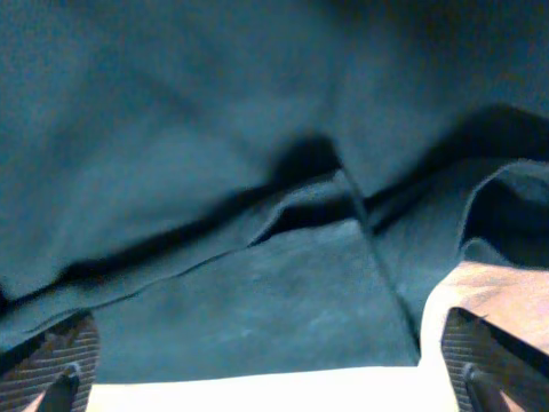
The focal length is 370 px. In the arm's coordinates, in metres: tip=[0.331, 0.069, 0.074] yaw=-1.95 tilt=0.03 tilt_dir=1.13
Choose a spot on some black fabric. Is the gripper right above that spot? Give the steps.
Black fabric: at (219, 171)
Going straight down, the gripper lands at: (274, 210)
Offset right in the image ≈ -0.026 m
Offset up in the image ≈ 0.016 m
Image right, in the arm's axes = (cos(yaw), sin(yaw)) = (cos(-1.95), sin(-1.95)) = (-0.370, -0.929)
Image up, in the arm's axes = (-sin(yaw), cos(yaw)) = (0.929, -0.370)
Move = offset right × image right + offset up × image up = -0.026 × (-0.370, -0.929) + 0.016 × (0.929, -0.370) = (0.024, 0.018) m
Target = tip + move = (0.331, 0.069) + (0.024, 0.018) = (0.355, 0.087) m
Length of the move = √(0.024² + 0.018²) = 0.030 m
Lined up (within 0.02 m)? 0.030 ≥ 0.02, so no
